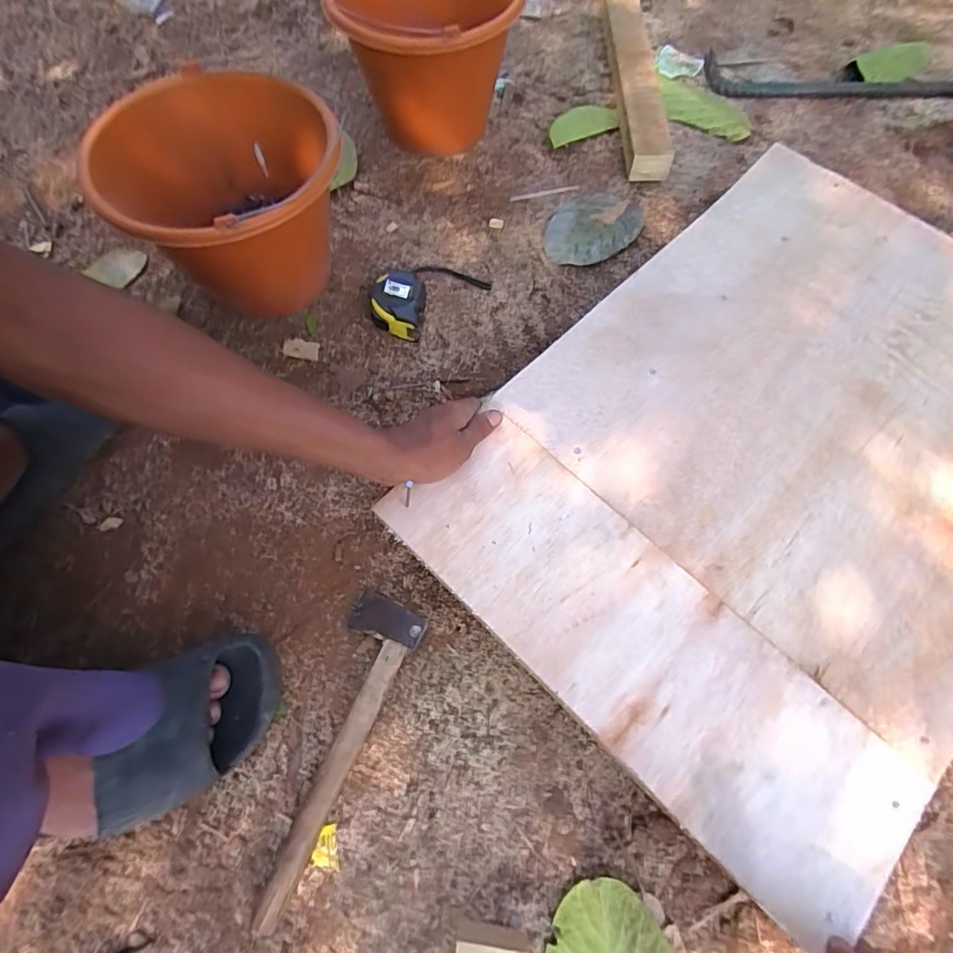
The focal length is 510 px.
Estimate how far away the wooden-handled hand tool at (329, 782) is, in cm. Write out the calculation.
Edge pixels: (412, 611), (251, 932)
Physical size parallel to the image plane: about 31.5 cm
Apparent size = sqrt((412 - 251)^2 + (932 - 611)^2) = 359 px
Distance from the camera = focal length * physical size / apparent size = 510 * 31.5 / 359 = 44.7 cm
